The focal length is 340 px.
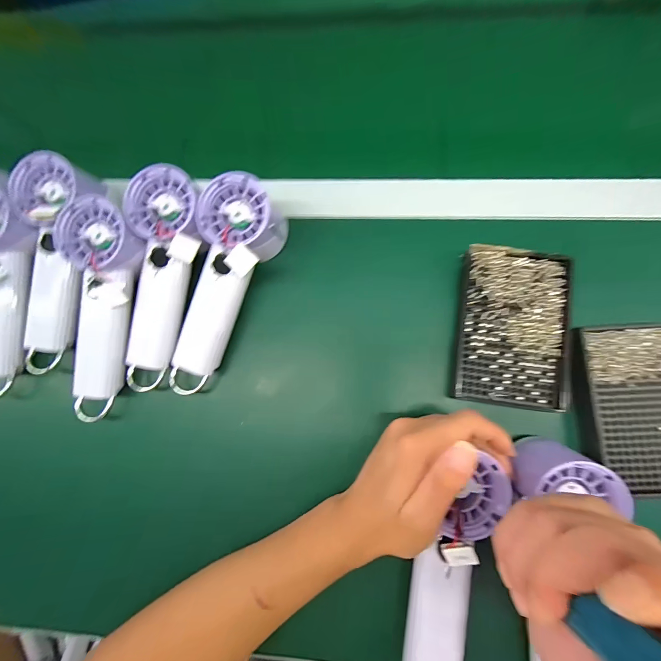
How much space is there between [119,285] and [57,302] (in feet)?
0.23

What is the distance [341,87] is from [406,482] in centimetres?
47.2

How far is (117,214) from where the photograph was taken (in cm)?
29.8

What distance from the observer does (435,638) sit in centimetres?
24.7

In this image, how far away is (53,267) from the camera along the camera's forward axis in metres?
0.31

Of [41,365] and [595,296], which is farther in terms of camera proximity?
[595,296]

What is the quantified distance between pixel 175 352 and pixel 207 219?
0.12m

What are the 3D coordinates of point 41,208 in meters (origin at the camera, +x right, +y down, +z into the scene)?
(-0.259, -0.110, 0.308)

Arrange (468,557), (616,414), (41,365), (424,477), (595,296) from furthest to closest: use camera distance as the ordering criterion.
(595,296), (41,365), (616,414), (468,557), (424,477)

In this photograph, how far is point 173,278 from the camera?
308 millimetres

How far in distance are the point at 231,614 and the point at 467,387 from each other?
254 mm

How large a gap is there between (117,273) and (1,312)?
0.408 feet

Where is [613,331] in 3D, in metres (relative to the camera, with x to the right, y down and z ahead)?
(0.239, 0.001, 0.286)

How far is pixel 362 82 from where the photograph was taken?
450 mm

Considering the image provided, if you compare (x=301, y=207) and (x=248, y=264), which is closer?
(x=248, y=264)

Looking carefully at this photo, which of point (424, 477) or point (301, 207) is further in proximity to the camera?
point (301, 207)

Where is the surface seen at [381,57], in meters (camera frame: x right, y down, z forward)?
(0.067, -0.354, 0.444)

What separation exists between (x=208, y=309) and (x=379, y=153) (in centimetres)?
34.8

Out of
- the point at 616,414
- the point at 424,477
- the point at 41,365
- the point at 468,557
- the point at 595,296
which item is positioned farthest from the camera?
the point at 595,296

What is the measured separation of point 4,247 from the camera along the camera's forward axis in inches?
12.21

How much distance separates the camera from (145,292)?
31.5 cm

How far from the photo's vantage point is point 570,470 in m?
0.24

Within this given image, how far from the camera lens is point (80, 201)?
0.29 meters
